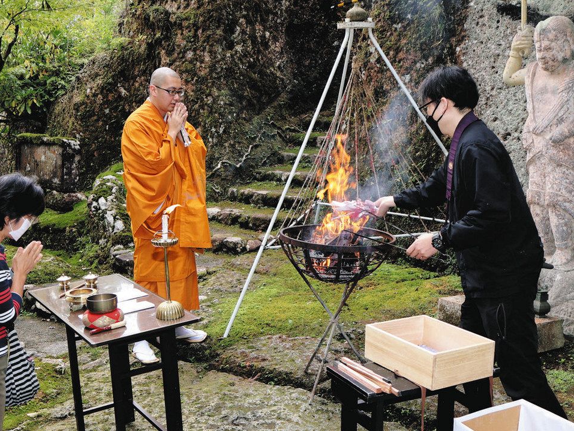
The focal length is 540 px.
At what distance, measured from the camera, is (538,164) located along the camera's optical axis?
16.9 ft

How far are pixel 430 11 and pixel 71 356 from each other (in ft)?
21.2

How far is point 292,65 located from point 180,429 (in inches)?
390

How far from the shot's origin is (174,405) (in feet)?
10.8

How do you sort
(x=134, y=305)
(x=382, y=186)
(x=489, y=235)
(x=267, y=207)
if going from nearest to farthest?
(x=489, y=235), (x=134, y=305), (x=382, y=186), (x=267, y=207)

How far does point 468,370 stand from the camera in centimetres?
244

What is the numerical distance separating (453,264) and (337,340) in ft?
8.32

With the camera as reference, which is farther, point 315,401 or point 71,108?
point 71,108

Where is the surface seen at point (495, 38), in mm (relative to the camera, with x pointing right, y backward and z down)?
(2584, -6747, -2196)

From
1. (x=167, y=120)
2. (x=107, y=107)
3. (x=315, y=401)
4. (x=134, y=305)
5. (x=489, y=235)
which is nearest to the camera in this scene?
(x=489, y=235)

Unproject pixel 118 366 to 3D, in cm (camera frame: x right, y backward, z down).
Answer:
(-101, -326, 91)

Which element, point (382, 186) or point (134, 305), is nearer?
point (134, 305)

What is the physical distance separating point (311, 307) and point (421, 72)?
3853mm

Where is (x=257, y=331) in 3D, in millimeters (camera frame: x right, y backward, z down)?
(-300, -5538, 1170)

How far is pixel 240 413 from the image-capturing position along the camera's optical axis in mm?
4120

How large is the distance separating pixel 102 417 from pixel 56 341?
6.94 ft

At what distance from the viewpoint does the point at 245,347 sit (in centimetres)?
519

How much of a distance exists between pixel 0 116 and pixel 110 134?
3.26 meters

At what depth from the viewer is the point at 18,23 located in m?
9.42

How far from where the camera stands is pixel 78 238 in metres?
9.49

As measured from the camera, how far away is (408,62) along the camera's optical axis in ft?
26.0

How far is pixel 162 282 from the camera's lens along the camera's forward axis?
5.22 meters
